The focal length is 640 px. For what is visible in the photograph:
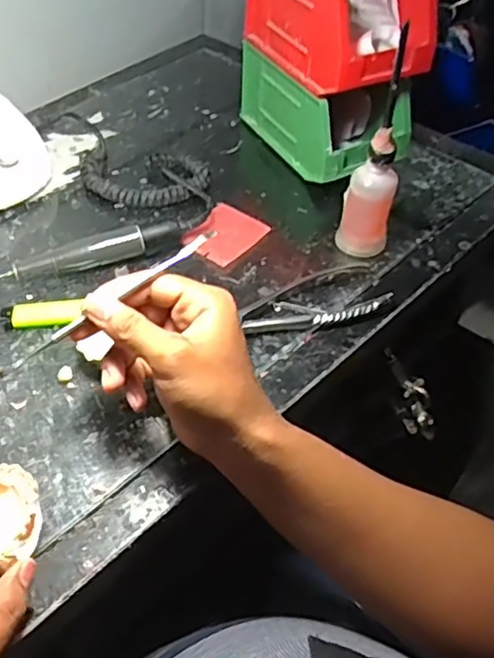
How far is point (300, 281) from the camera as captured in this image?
54.4 cm

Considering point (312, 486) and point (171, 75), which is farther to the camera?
point (171, 75)

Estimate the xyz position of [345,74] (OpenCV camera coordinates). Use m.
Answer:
(0.080, -0.210, 0.553)

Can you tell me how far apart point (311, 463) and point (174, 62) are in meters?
0.606

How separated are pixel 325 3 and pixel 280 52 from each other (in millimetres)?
87

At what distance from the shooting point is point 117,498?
1.337 feet

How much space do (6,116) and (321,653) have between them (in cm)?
53.5

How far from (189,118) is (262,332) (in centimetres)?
32.8

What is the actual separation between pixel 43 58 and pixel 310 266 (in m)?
0.444

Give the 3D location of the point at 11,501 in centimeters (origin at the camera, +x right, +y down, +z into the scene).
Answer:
(-14.5, 10.7, 37.6)

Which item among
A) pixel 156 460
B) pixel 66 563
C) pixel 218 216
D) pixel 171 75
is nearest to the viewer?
pixel 66 563

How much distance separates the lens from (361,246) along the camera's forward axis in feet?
1.872

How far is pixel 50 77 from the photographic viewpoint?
30.39 inches

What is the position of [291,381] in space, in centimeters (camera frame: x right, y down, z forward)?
(3.3, 4.0, 48.2)

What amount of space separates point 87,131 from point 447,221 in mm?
385

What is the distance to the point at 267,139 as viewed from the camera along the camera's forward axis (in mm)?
691

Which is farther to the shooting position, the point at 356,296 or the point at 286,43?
the point at 286,43

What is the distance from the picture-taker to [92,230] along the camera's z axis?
1.917ft

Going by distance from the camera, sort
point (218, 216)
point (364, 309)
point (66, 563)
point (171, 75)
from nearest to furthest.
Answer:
point (66, 563) < point (364, 309) < point (218, 216) < point (171, 75)

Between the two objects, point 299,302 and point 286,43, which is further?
point 286,43

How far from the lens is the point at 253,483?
40.0 cm

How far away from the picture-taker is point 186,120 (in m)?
0.721

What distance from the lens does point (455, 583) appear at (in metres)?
0.404
